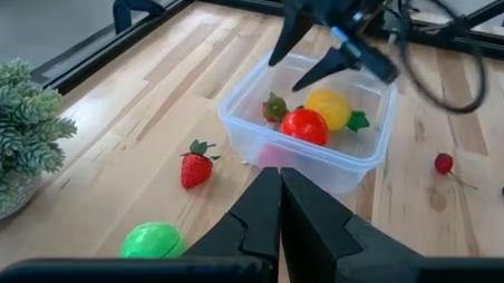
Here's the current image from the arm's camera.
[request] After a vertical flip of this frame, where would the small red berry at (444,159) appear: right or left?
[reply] Right.
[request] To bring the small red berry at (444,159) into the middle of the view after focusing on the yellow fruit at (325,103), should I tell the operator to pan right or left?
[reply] Right.
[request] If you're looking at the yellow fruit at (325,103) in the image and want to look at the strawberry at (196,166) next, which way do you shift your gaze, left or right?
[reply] Left.
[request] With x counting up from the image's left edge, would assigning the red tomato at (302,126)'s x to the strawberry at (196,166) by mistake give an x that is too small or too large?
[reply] Too large.
